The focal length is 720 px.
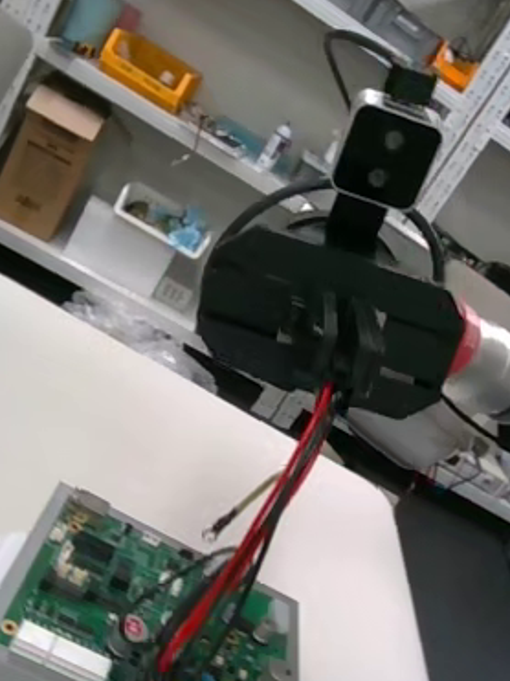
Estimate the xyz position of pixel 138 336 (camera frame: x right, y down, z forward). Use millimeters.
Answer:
(-412, -9, 2593)

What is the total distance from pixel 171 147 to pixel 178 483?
7.103ft

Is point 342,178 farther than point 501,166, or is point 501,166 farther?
point 501,166

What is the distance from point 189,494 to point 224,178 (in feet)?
7.025

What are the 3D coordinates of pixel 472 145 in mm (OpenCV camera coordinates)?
(755, -672, 2529)

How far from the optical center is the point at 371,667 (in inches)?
29.40

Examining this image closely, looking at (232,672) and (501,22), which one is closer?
(232,672)

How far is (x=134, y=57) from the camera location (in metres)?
2.697

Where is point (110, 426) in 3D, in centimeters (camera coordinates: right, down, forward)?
(-17.9, 10.9, 89.9)

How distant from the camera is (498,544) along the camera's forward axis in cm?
312.3

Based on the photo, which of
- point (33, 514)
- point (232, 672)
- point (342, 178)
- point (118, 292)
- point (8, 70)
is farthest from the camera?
point (118, 292)

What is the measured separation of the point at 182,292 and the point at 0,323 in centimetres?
193.7

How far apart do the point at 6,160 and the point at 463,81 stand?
64.40 inches

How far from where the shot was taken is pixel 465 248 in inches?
113.28

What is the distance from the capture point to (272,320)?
1.083 feet

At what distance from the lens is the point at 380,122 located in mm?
324

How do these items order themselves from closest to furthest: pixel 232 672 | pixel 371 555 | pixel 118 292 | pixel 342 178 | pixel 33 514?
1. pixel 342 178
2. pixel 232 672
3. pixel 33 514
4. pixel 371 555
5. pixel 118 292

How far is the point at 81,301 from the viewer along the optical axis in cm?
266.0

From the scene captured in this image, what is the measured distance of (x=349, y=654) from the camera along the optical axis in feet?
2.446

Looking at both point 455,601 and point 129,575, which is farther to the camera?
point 455,601

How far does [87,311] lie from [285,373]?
238.3 cm

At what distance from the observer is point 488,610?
252.5cm

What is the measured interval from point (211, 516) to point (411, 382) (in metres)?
0.566
